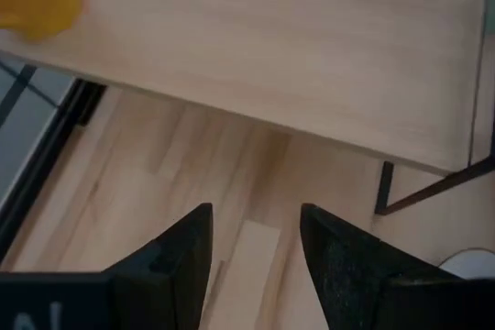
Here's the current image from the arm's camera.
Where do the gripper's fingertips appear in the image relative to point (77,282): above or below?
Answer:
above
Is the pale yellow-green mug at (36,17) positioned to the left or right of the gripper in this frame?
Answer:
left
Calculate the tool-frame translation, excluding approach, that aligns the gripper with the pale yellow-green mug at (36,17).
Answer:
17.0 centimetres to the left, then 8.8 centimetres up
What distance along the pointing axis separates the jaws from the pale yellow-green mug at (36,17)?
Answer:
16.4 centimetres
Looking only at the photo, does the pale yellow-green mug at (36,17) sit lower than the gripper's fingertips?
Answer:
no
